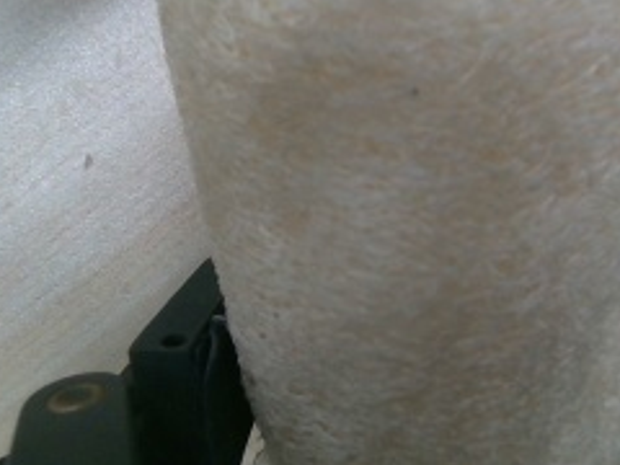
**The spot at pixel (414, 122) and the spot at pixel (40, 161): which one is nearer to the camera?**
the spot at pixel (414, 122)

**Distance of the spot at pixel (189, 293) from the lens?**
8.8 cm

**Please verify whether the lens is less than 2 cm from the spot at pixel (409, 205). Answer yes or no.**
no

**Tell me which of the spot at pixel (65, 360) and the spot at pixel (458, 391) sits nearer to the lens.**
the spot at pixel (458, 391)

